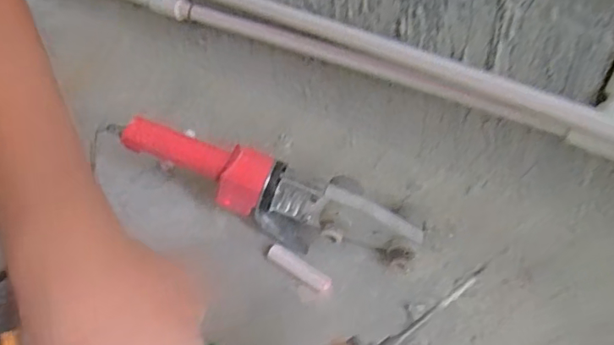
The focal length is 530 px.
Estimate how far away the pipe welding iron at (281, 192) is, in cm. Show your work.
Edge pixels: (121, 143), (424, 236)
True size across the view: about 35.1 cm
Apparent size = sqrt((424 - 121)^2 + (236 - 143)^2) = 317 px
Distance from the camera = focal length * true size / apparent size = 530 * 35.1 / 317 = 58.7 cm
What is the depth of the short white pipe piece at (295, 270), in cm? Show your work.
Edge pixels: (268, 248), (329, 289)
True size across the view: about 8.2 cm
Apparent size = sqrt((329 - 268)^2 + (289 - 248)^2) = 73 px
Distance from the camera = focal length * true size / apparent size = 530 * 8.2 / 73 = 59.5 cm
